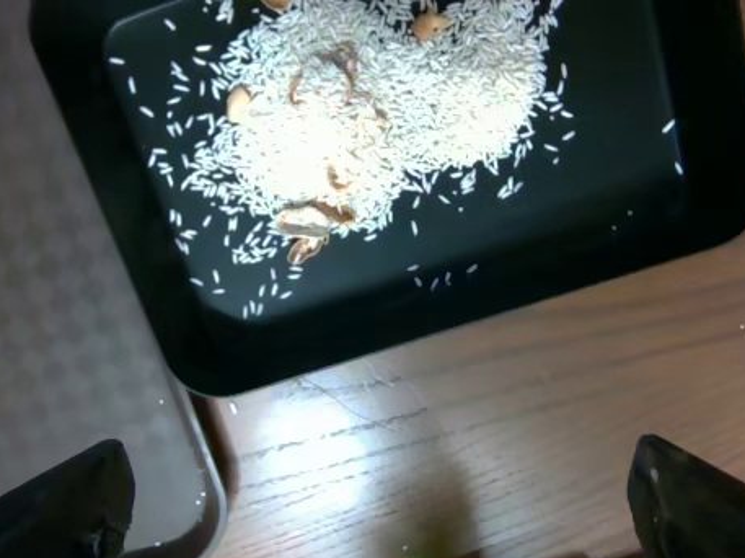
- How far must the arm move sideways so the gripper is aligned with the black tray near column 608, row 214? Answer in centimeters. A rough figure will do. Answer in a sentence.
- Lining my fingers up with the black tray near column 608, row 214 takes a sideways move of 12 centimetres to the right.
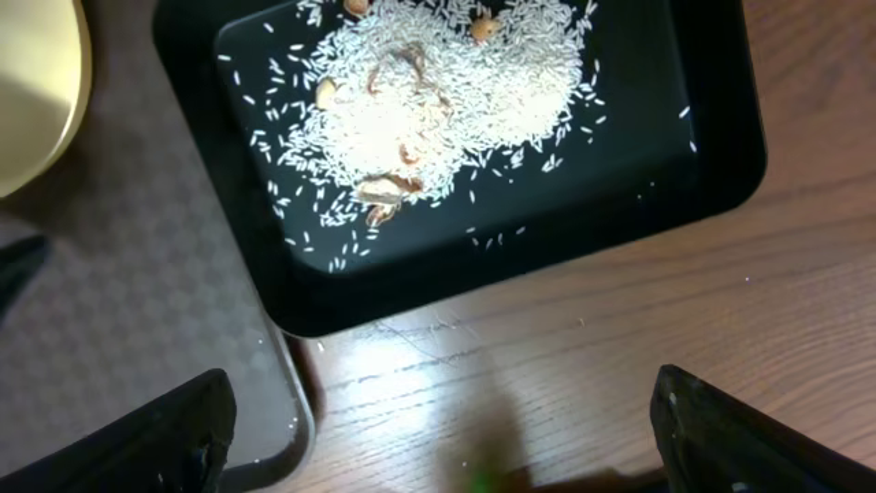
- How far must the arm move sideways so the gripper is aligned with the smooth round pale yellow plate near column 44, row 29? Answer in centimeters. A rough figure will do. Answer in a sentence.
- Lining my fingers up with the smooth round pale yellow plate near column 44, row 29 takes a sideways move of 21 centimetres to the left.
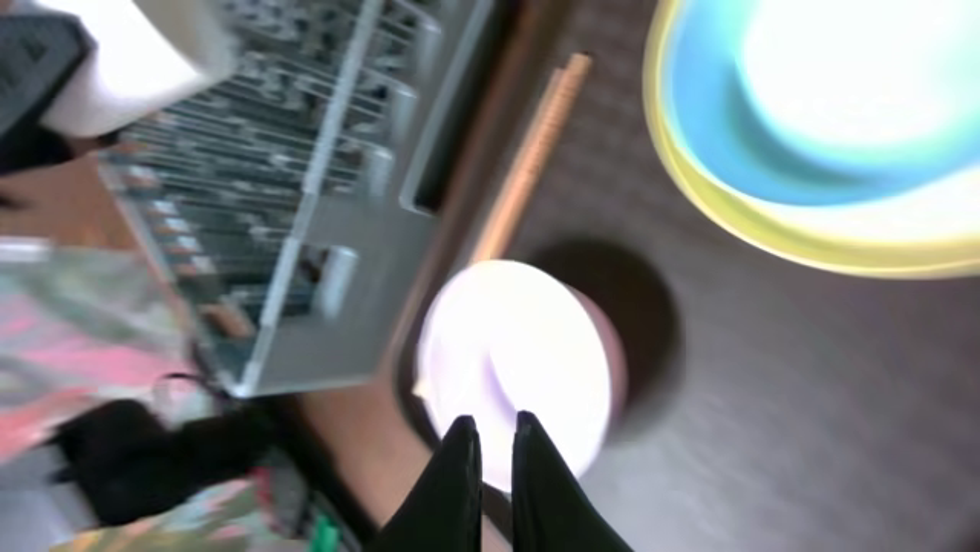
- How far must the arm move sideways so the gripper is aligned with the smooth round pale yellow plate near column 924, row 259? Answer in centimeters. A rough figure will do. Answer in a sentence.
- Lining my fingers up with the smooth round pale yellow plate near column 924, row 259 takes a sideways move of 16 centimetres to the right.
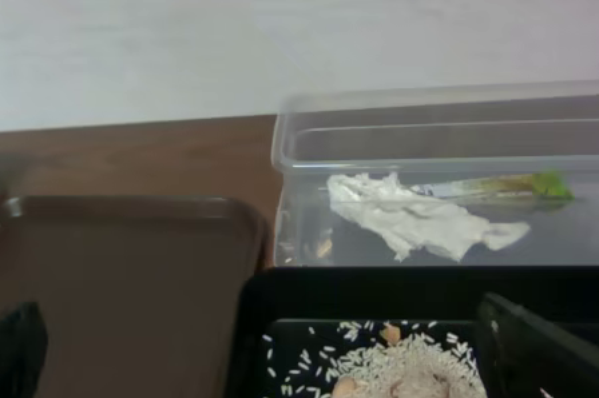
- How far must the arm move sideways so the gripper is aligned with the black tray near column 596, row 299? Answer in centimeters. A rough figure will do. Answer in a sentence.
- Lining my fingers up with the black tray near column 596, row 299 takes a sideways move of 22 centimetres to the right.
